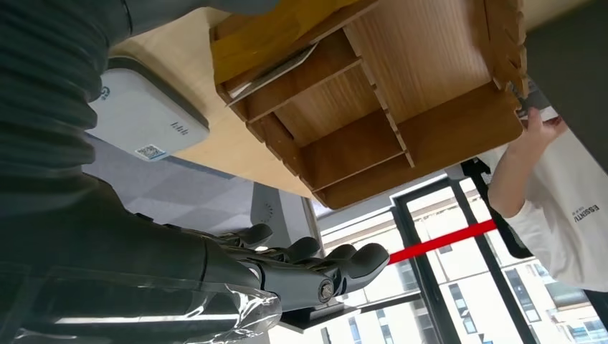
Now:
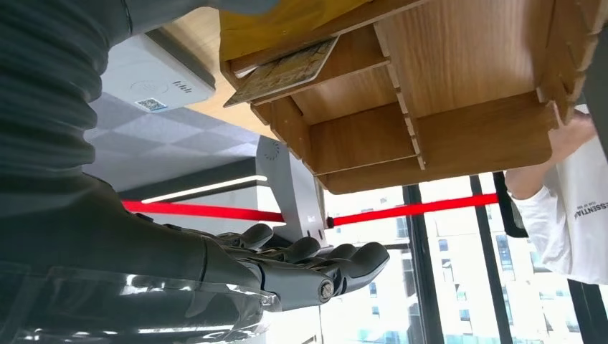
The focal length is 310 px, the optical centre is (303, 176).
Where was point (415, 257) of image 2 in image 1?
[430, 307]
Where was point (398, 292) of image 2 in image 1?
out of view
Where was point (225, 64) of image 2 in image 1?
[220, 86]
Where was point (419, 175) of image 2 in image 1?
[410, 174]
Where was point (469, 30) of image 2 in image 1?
[423, 35]
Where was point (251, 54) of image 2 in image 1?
[242, 73]
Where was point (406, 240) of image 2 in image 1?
[417, 290]
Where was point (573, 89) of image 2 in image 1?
[520, 62]
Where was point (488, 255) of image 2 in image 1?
[504, 292]
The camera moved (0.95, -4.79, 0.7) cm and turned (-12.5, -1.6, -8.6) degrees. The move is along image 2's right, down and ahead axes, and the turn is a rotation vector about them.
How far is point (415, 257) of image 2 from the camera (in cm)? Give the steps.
Same point in image 1: (430, 307)
Lens distortion: small
Without the rotation = (430, 307) rotated by (12.5, 1.6, 8.6) degrees = (416, 251)
Shift in y = 251 - 257 = -6 px, too small to triangulate
Depth ≈ 338.8 cm
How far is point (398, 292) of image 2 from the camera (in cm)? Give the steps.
Same point in image 1: out of view, so can't triangulate
Depth ≈ 356.5 cm
